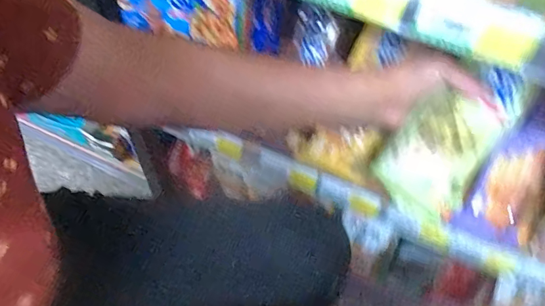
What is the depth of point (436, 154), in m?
0.42
